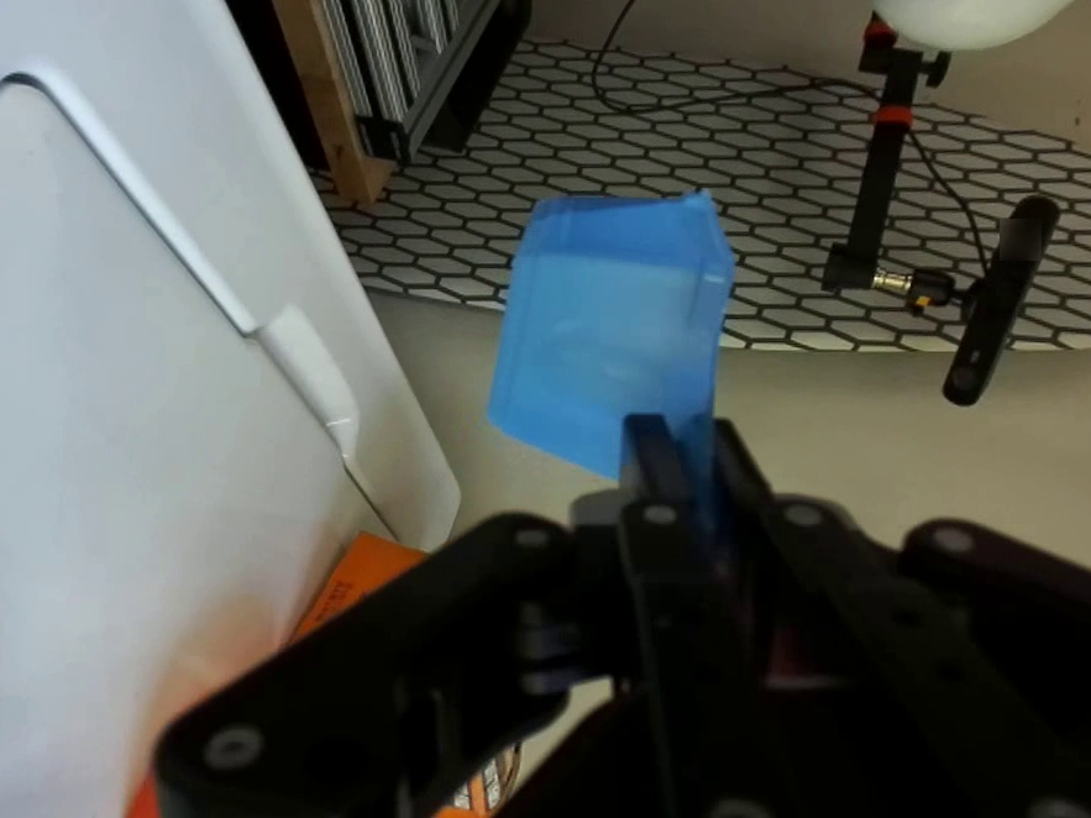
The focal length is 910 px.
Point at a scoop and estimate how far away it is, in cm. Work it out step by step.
Location: (610, 328)
Opposite edges: (594, 472), (628, 199)
Size in pixels = √((628 - 594)² + (472 - 199)²) = 275 px
True size ≈ 5.5 cm
Depth = focal length × true size / size in pixels = 910 × 5.5 / 275 = 18.2 cm
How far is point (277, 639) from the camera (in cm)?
52.3
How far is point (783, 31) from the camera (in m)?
1.053
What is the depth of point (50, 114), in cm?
29.5
